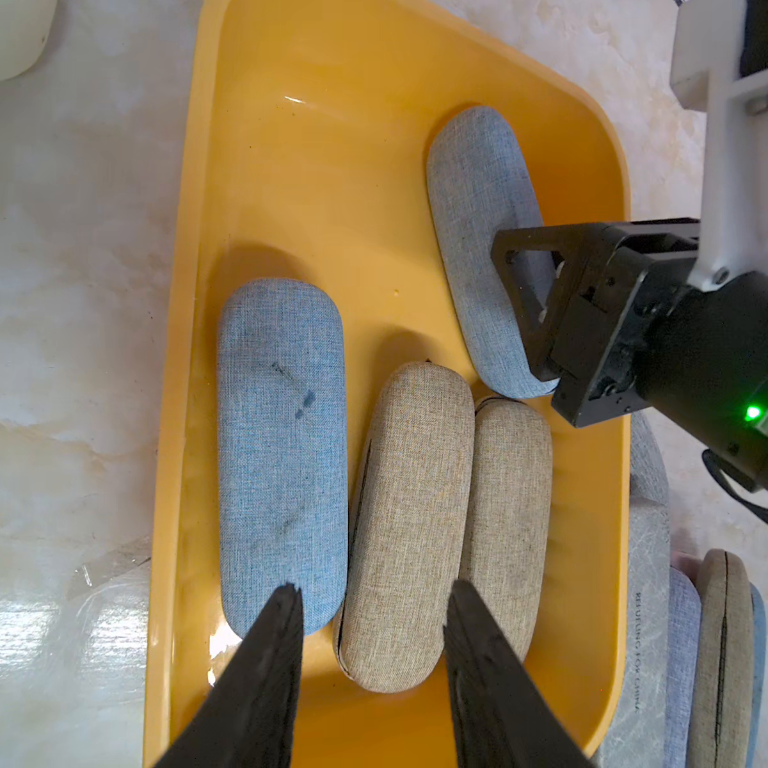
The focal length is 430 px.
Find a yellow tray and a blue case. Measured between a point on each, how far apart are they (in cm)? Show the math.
Yellow tray: pixel (327, 86), depth ~ 23.2 cm
Blue case: pixel (280, 324), depth ~ 19.3 cm
Difference across the image ~ 12.5 cm
Depth difference = 23.2 - 19.3 = 3.9 cm
Straight-line distance = sqrt(difference across the image**2 + depth difference**2) = sqrt(12.5**2 + 3.9**2) = 13.1 cm
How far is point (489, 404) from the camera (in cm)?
26.6
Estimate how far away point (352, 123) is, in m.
0.25
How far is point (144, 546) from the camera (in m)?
0.20
